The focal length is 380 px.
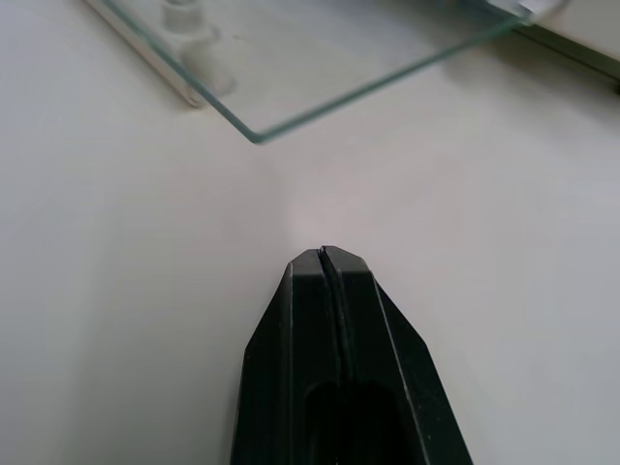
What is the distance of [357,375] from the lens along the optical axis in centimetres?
5.9

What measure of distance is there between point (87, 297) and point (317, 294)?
0.194 ft

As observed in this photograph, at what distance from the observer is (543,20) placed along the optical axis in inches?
5.85

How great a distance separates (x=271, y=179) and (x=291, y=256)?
0.089 ft

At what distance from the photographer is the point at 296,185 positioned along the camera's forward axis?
11.4cm

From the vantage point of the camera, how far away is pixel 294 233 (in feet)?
0.345

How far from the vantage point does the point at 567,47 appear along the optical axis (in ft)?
0.519

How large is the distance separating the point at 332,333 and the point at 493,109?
12.2cm

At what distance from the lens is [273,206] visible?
110 millimetres

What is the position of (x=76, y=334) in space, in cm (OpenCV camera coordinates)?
(-5.3, 2.4, 8.8)

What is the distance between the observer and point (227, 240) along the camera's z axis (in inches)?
4.07

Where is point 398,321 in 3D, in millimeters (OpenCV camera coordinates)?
(17, 16, 68)

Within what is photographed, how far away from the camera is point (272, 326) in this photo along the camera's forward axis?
0.067 m

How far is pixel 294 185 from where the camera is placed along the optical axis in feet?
0.375

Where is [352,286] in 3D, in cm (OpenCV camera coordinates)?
(0.9, 1.0, 7.2)

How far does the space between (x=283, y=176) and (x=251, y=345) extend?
62 mm
